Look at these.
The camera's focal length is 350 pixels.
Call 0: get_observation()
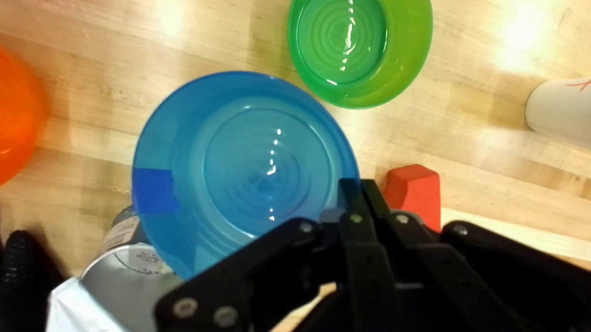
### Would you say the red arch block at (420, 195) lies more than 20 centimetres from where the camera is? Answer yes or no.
yes

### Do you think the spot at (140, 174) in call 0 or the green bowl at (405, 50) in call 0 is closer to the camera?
the spot at (140, 174) in call 0

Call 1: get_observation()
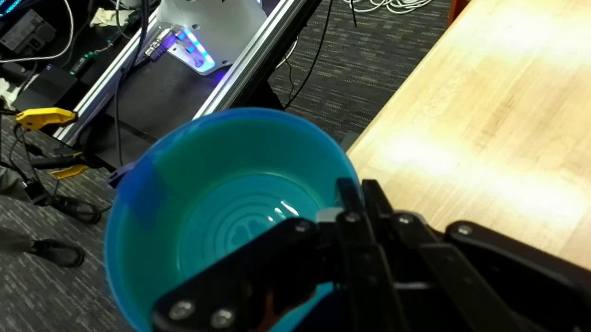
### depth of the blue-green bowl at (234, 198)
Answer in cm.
21.0 centimetres

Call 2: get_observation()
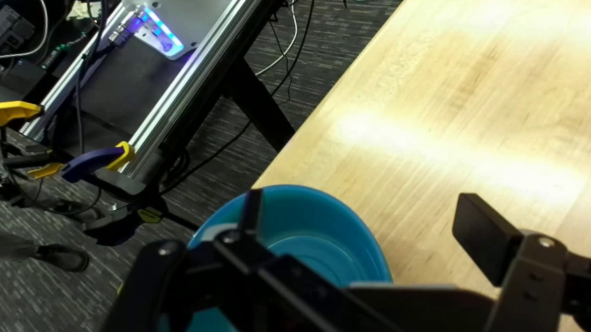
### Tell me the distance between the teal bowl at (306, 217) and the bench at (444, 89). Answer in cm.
14.8 centimetres

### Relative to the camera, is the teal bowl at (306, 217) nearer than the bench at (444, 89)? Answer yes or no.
yes

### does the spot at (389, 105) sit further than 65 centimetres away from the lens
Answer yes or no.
no

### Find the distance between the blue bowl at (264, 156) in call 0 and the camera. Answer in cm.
19.9 centimetres

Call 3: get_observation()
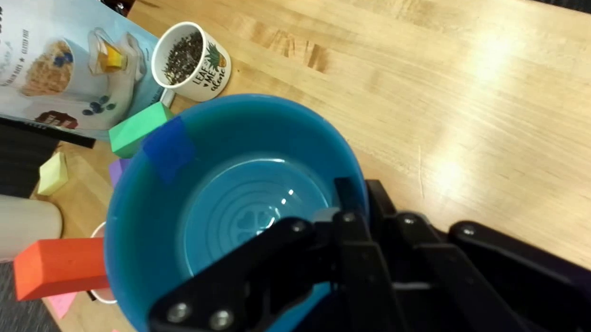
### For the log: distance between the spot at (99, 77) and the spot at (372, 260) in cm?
39.2 centimetres

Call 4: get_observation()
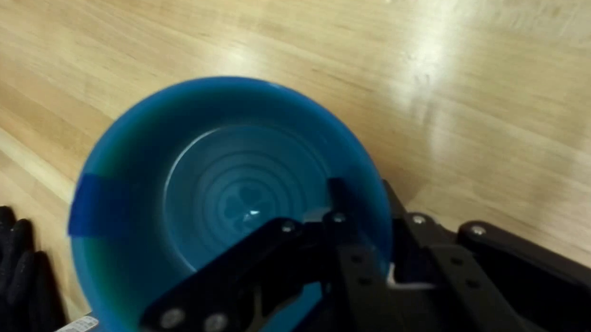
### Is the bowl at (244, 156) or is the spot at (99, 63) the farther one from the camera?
the spot at (99, 63)

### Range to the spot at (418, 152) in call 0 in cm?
36.4 centimetres

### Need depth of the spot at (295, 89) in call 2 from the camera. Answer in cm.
158.4 centimetres

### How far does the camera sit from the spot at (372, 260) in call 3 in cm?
9.5 centimetres

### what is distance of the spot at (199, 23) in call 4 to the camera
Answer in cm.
22.2 centimetres

